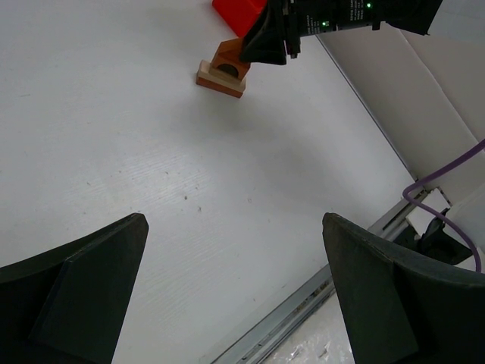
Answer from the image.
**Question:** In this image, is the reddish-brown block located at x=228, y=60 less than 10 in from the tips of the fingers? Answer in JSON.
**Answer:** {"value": false}

